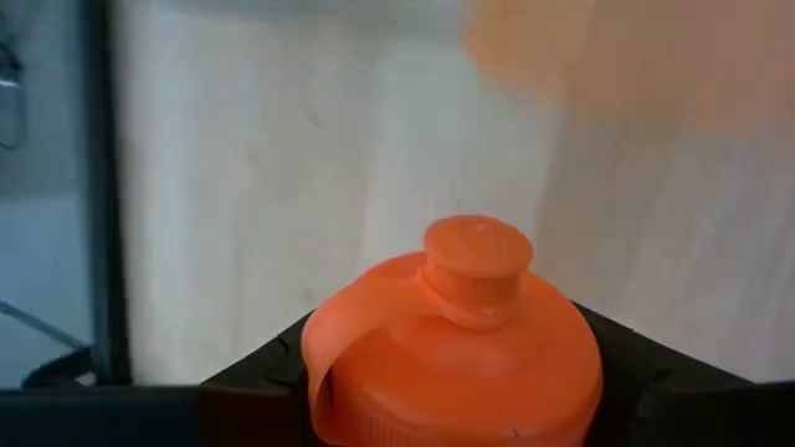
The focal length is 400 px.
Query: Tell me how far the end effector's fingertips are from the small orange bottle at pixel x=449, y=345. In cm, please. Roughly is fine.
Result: 4
